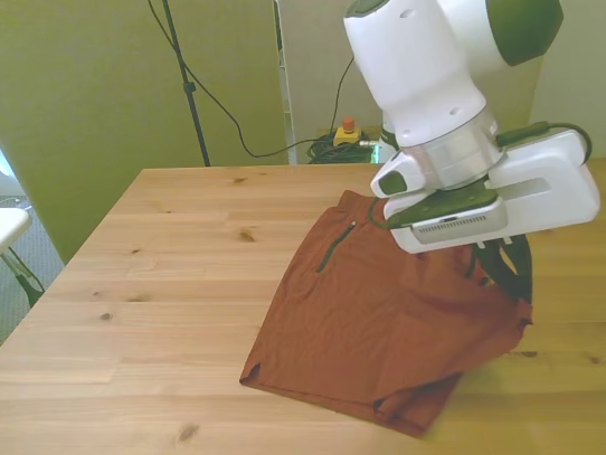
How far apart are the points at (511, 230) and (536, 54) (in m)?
0.166
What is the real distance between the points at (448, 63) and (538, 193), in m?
0.137
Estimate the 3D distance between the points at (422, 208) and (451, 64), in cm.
15.2
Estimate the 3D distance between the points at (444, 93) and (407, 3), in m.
0.075
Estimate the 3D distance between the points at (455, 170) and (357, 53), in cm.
13.1
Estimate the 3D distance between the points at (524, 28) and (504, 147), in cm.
10.5
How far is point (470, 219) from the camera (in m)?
0.427
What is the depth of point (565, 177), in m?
0.362
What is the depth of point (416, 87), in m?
0.357
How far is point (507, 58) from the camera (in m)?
0.413
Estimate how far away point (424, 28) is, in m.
0.345
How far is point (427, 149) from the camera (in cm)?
37.9
